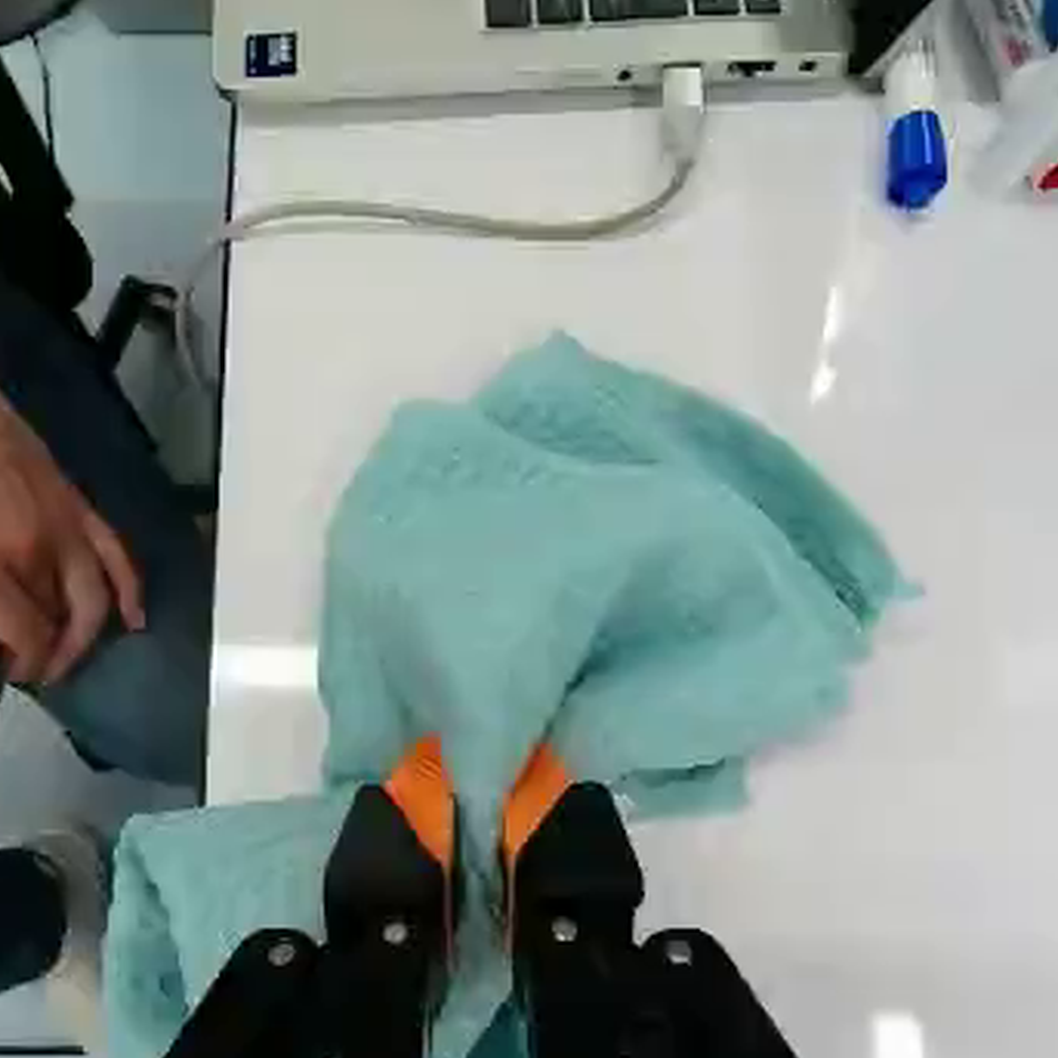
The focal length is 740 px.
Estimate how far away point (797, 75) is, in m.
0.25
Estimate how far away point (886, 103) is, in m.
0.25
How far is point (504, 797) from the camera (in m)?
0.14
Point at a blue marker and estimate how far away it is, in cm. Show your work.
Position in the image: (917, 146)
Edge pixels: (916, 44), (916, 211)
Apparent span = 211 − 44 = 167 px
Real span ≈ 5.7 cm
Depth = focal length × real span / apparent span = 740 × 5.7 / 167 = 25.3 cm
